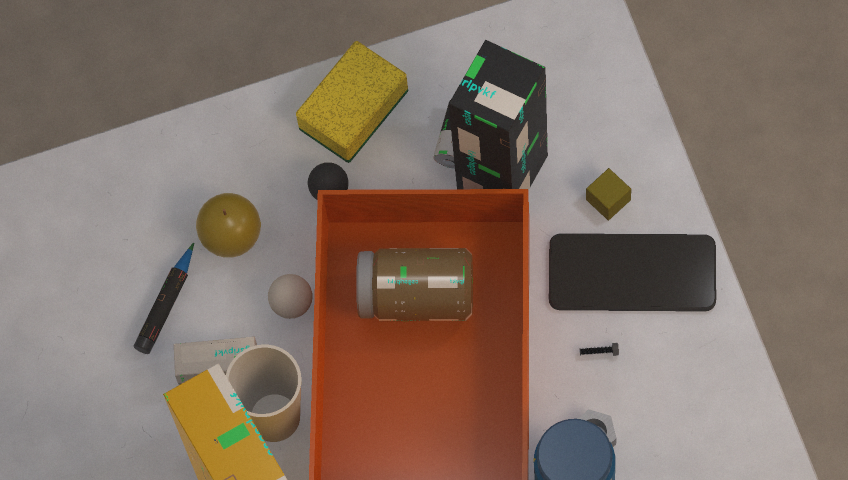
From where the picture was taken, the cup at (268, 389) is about 9.2 ft away.
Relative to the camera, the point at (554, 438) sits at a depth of 8.8 ft.
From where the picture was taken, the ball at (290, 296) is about 9.3 ft away.
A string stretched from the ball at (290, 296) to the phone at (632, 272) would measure 1.1 ft.
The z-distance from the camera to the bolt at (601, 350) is 9.3 ft.
